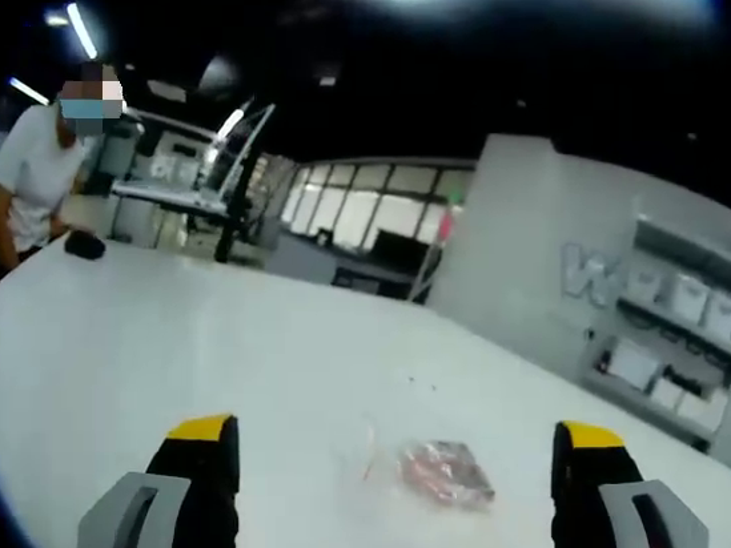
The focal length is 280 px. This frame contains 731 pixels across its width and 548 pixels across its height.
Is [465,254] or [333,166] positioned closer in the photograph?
[465,254]

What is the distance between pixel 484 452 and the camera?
239 millimetres

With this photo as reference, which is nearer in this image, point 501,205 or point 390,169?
point 501,205

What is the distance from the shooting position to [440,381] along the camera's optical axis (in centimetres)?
41.4

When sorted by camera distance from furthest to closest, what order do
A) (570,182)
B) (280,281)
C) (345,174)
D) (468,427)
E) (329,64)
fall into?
(345,174)
(570,182)
(280,281)
(329,64)
(468,427)

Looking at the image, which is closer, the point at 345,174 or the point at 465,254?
the point at 465,254

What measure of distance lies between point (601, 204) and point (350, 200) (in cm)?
392.3

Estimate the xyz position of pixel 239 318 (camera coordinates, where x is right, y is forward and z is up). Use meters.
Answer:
(-0.185, 0.378, -0.062)

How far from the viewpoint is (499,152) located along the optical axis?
2.554m

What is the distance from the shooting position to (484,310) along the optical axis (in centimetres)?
245.3

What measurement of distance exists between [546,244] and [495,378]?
87.03 inches

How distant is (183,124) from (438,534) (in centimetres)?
614.6

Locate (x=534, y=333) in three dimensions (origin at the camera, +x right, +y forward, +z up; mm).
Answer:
(1479, 2117, -506)

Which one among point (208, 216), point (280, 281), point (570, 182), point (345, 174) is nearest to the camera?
point (208, 216)

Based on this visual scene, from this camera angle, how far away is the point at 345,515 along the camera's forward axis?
0.129 meters

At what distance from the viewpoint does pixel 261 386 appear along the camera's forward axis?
245 millimetres

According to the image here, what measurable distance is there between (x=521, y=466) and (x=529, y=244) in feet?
8.225

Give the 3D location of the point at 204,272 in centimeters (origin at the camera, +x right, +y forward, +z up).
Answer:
(-33.9, 52.4, 0.9)

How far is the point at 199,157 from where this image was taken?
4519 mm

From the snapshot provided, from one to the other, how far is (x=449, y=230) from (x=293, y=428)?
266.6 centimetres

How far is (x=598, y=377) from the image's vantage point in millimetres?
1288

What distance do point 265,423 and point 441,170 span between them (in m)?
4.154

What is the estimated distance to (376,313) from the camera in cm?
73.9
